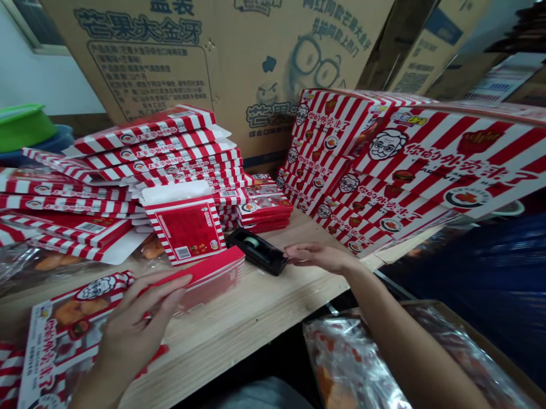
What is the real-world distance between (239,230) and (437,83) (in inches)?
133.10

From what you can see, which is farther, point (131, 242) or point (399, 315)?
point (131, 242)

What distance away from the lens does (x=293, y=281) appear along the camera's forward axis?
0.40 m

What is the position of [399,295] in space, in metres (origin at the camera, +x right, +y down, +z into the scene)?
(0.473, 0.464, 0.768)

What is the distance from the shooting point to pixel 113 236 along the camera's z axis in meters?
0.32

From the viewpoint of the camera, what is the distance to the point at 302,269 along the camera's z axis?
1.418 feet

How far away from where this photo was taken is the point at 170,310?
0.18 m

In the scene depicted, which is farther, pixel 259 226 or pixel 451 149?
pixel 259 226

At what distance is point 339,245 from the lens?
525 millimetres

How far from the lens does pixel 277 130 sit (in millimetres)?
545

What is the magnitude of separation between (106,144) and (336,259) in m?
0.42

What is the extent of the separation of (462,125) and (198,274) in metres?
0.39

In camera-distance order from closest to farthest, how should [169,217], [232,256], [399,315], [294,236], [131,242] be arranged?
[232,256] < [399,315] < [169,217] < [131,242] < [294,236]

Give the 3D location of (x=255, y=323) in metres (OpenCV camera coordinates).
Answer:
(-0.035, 0.292, 0.332)

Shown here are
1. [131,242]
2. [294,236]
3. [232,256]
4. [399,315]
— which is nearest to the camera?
[232,256]

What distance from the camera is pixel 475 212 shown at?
0.917 ft

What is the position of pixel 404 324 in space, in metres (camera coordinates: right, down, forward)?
(0.174, 0.214, 0.272)

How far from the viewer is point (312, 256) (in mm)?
337

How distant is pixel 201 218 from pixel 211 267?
17.6 cm

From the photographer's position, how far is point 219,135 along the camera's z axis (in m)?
0.31

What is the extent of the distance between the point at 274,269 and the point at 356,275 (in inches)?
6.44

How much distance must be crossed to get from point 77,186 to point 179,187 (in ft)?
0.60

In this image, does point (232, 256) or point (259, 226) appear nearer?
point (232, 256)
